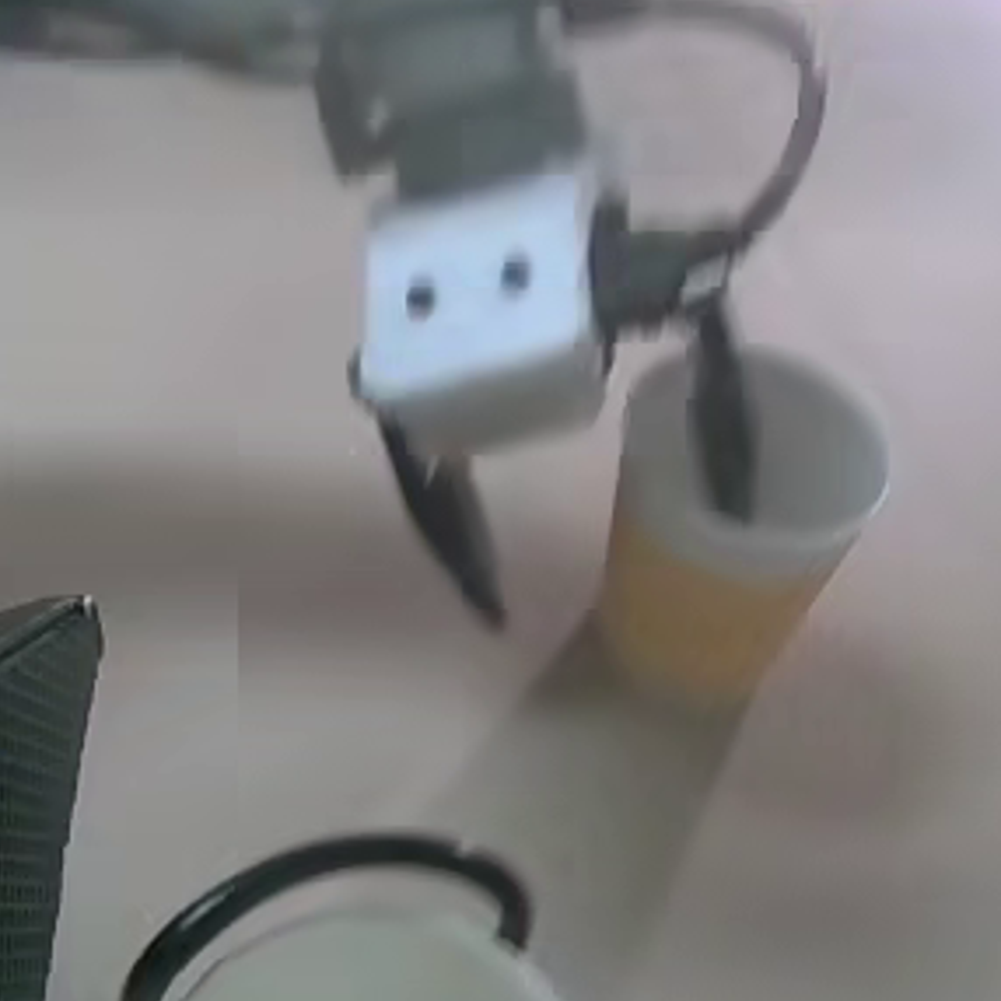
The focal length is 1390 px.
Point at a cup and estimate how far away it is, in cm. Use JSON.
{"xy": [708, 596], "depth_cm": 36.0}
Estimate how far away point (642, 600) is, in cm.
37.6
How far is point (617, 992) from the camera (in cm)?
34.3
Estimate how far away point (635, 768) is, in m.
0.388
